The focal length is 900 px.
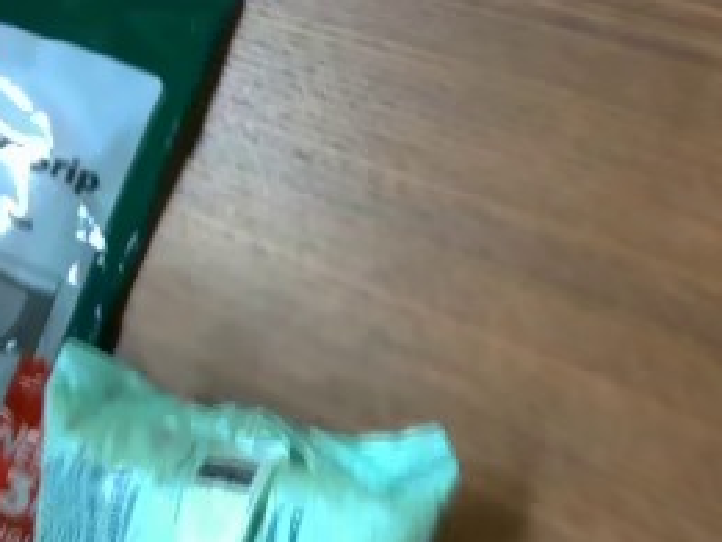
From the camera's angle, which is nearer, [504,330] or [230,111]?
[504,330]

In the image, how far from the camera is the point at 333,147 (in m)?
0.190

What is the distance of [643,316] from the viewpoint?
16.4 cm

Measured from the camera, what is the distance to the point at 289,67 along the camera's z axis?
19.6 cm

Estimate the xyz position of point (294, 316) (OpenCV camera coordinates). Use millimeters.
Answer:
(-14, 10, 187)

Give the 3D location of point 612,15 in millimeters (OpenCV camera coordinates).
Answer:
(48, -49, 175)

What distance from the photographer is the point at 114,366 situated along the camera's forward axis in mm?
173

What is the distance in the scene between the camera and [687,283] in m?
0.163

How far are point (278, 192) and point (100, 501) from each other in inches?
2.90

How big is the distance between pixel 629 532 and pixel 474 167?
7.5 cm

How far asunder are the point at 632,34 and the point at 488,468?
0.087 metres

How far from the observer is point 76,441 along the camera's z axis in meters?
0.162

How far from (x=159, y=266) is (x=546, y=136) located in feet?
0.286

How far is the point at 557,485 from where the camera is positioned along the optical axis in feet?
0.539

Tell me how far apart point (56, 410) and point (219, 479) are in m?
0.038

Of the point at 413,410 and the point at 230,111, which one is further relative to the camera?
the point at 230,111

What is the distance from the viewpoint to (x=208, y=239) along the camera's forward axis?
0.196 metres

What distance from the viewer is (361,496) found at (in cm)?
14.9

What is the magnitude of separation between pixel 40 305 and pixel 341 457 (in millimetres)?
78

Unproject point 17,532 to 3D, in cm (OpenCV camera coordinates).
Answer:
(-7.1, 5.4, 18.1)
